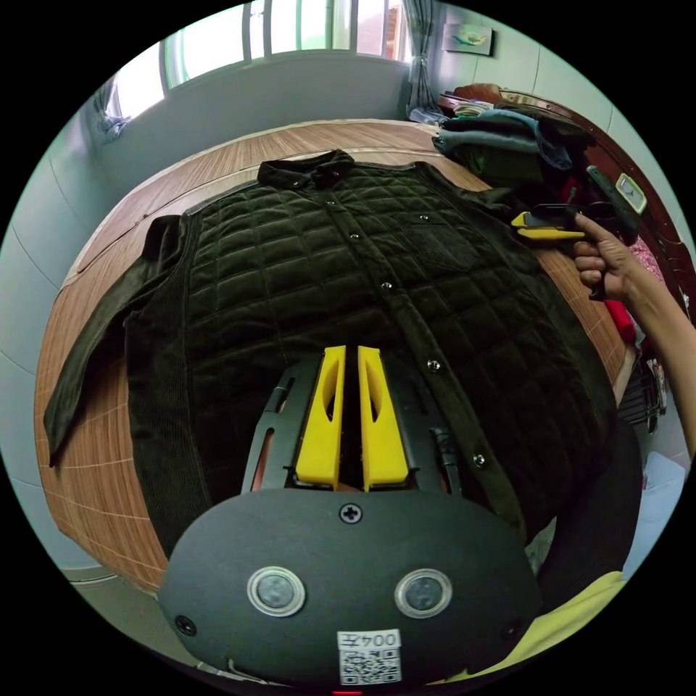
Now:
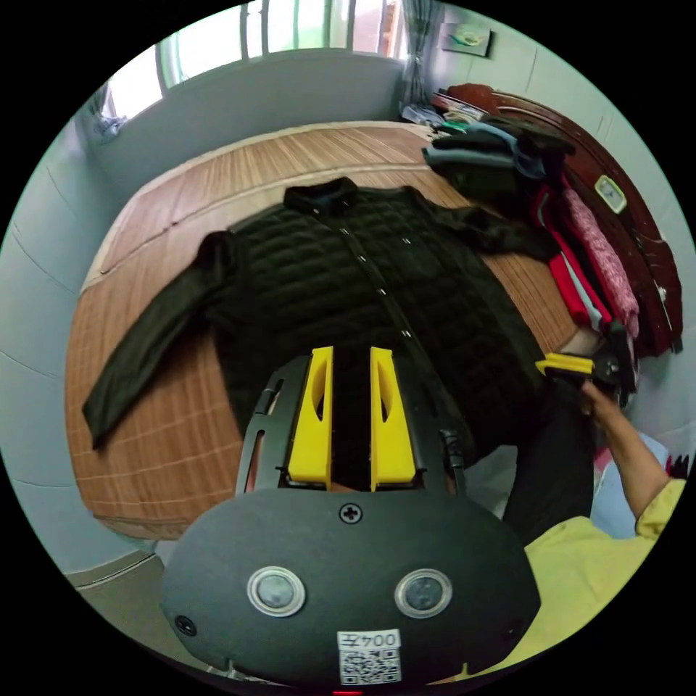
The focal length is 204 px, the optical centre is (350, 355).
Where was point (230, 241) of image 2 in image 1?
[183, 226]
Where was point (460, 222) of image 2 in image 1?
[492, 203]
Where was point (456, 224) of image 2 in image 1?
[488, 205]
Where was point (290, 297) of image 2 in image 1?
[229, 295]
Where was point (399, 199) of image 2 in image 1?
[410, 175]
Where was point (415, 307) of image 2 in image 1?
[444, 312]
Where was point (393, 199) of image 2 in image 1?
[401, 174]
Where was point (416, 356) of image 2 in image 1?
[450, 408]
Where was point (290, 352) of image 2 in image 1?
[211, 392]
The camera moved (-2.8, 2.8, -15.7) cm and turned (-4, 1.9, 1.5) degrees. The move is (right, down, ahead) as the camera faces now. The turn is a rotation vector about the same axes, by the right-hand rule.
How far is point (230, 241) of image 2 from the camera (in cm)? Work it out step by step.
Match in image 1: (183, 226)
Lens distortion: too large to triangulate
Depth: about 35.9 cm
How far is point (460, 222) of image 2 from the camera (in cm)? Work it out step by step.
Match in image 1: (492, 203)
Lens distortion: too large to triangulate
Depth: about 41.5 cm
